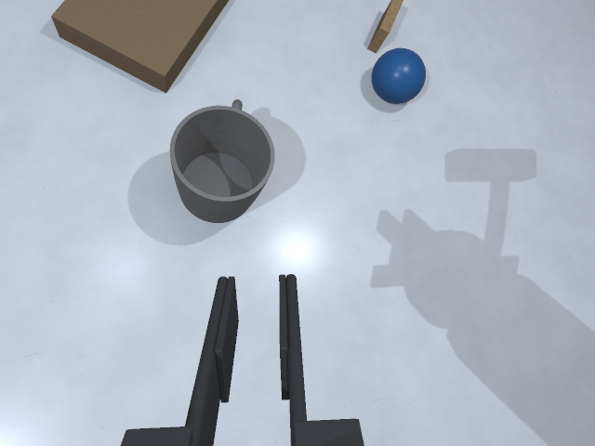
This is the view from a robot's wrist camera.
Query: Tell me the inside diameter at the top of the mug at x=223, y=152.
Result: 0.09 m.
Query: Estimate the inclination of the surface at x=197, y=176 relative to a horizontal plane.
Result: 0°.
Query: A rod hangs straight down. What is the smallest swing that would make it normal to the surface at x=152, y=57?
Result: 0°.
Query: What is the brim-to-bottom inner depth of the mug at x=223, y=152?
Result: 0.09 m.
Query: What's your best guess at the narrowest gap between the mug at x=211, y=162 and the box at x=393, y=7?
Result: 0.22 m.
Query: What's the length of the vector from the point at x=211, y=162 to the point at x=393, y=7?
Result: 0.31 m.
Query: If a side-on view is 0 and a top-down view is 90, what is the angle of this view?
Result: 69°.
